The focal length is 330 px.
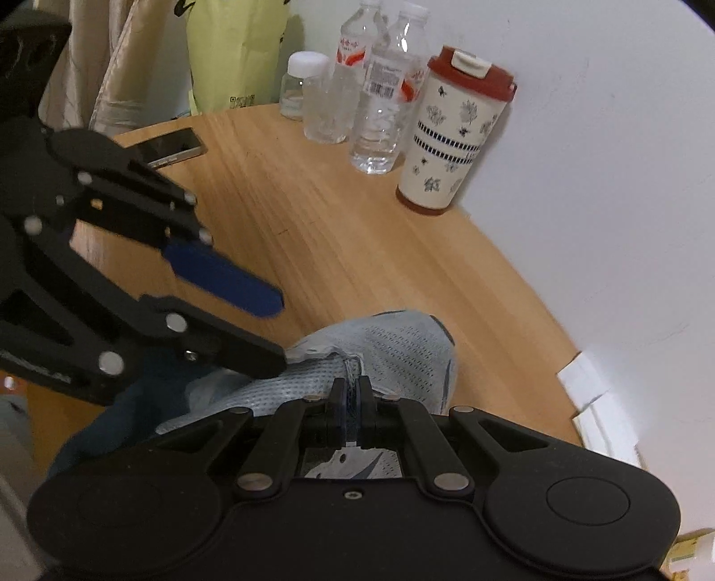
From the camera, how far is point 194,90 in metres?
0.458

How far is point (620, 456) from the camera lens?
0.218 meters

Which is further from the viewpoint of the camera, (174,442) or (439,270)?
(439,270)

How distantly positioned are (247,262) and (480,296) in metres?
0.220

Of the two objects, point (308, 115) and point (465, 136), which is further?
point (308, 115)

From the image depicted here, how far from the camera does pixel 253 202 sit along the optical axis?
32.6 cm

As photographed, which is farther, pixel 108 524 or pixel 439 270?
pixel 439 270

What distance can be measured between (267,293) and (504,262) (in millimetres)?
294

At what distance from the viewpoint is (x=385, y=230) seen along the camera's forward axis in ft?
1.106

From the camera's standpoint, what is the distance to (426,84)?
0.265m

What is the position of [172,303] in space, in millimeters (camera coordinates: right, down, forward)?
(-62, -2, 99)

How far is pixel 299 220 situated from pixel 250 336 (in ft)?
0.737

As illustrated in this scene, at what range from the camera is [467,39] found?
10.58 inches

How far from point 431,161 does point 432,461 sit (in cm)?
31.1

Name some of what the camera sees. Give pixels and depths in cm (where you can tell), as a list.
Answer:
- light wooden counter (358,215): 34.4 cm
- thin pale shoelace (351,380)
- red lid (482,80): 22.3 cm
- white cap (308,62): 37.8 cm

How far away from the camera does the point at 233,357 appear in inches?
4.64

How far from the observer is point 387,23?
1.126 feet

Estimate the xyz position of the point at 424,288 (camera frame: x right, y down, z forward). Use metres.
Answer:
(0.062, -0.019, 0.301)
